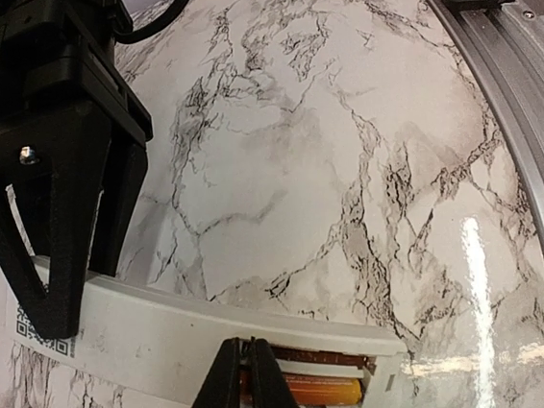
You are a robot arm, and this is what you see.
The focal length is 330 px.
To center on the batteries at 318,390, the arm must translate right.
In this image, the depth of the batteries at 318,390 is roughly 89mm.
